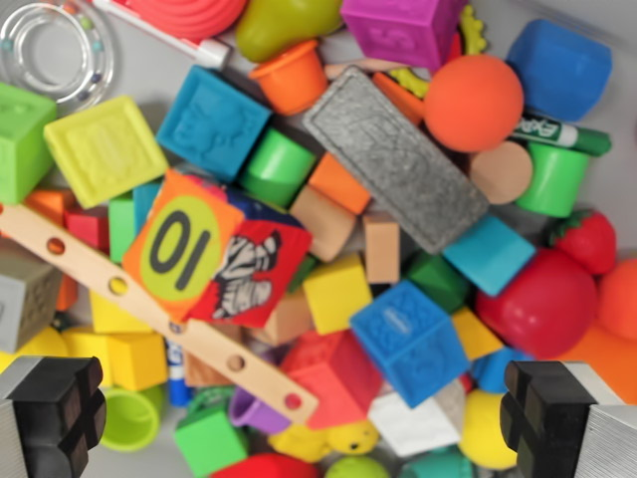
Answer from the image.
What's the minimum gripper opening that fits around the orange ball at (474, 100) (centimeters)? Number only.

5.8

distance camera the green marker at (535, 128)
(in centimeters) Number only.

36.4

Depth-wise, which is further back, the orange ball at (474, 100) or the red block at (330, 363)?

red block

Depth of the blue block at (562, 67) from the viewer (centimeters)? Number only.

32.0

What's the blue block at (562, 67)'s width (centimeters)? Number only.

6.6

